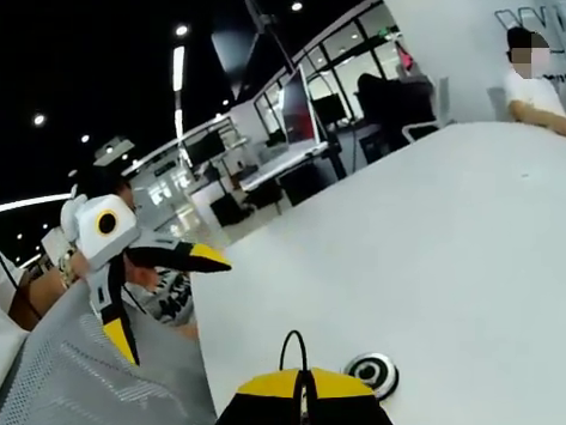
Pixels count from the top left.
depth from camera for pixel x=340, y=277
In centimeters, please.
30.8 centimetres

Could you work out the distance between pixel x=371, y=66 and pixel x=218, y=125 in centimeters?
303.8 centimetres

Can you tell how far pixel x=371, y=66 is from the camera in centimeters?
295.6 centimetres

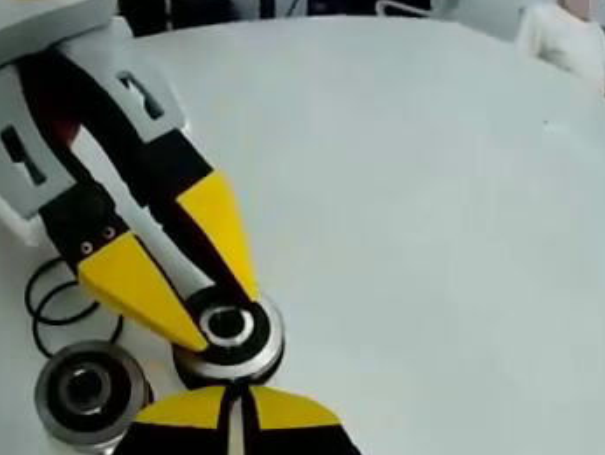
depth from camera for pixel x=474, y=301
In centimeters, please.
17.6 centimetres

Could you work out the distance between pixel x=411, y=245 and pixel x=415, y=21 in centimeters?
80.0 centimetres

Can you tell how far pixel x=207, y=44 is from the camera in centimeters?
44.6 centimetres

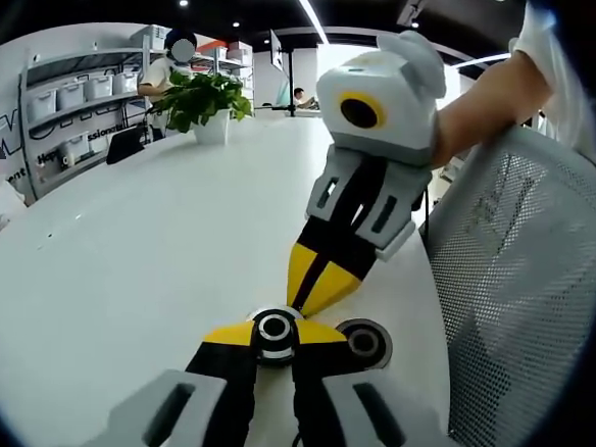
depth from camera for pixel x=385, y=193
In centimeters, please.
13.0 centimetres

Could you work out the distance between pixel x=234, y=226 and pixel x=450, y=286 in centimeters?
25.6 centimetres

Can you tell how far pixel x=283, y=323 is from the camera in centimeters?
12.3 centimetres

